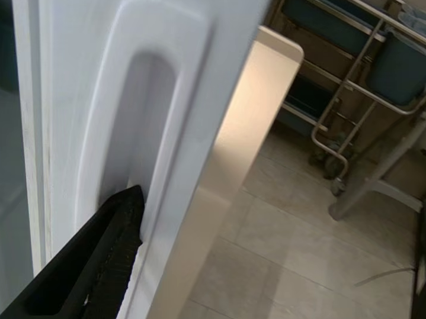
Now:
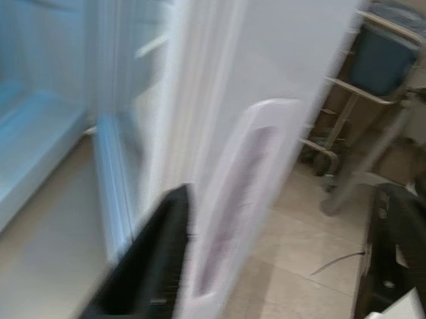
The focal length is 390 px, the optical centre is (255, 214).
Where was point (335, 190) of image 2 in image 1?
[343, 195]
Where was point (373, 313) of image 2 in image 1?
out of view
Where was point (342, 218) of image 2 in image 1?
[348, 223]
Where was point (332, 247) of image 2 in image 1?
[338, 252]
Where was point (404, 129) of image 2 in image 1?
[419, 141]
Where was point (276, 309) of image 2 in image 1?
[284, 311]
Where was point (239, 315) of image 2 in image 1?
[247, 315]
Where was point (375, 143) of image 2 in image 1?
[390, 152]
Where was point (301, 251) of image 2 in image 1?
[309, 253]
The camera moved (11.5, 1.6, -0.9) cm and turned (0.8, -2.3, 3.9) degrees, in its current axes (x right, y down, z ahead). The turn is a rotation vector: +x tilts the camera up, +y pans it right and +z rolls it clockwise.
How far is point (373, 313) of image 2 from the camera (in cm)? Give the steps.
In image 1: out of view, so can't triangulate
Estimated depth ~ 49.4 cm
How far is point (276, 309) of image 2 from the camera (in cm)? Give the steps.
In image 1: (284, 311)
Lens distortion: small
Corrected for the turn = (284, 311) rotated by (-0.8, 2.3, -3.9) degrees = (307, 314)
Disparity in x = 307 - 276 = 31 px
Pixels from centre = 307 - 255 = 52 px
Depth = (focal length * move right - pixels from centre * move ahead) / disparity = (390 * 11.5 - 52 * (-0.9)) / 31 = (4485 - (-46.8)) / 31 = 4531.8 / 31 = 146.2 cm
